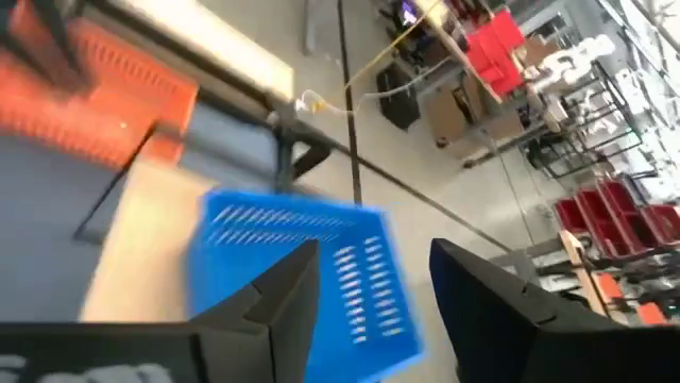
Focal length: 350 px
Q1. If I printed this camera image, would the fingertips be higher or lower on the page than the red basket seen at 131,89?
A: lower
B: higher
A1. A

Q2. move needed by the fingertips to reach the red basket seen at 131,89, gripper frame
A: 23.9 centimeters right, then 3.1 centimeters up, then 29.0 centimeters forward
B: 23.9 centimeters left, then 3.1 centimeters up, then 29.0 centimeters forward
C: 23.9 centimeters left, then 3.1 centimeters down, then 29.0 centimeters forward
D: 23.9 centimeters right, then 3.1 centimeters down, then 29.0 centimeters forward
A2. B

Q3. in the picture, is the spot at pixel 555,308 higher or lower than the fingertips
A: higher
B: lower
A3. B

